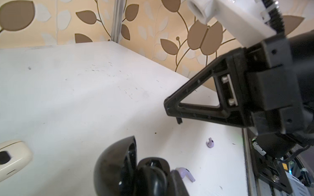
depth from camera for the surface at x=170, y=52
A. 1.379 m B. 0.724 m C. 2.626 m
B
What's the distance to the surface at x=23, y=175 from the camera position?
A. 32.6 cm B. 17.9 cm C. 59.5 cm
B
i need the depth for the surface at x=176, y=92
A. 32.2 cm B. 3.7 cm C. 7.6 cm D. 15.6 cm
D
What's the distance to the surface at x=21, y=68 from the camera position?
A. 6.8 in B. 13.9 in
B
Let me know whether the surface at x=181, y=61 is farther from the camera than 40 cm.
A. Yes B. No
A
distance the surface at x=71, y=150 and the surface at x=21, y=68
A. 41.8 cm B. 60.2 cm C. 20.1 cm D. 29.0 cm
D
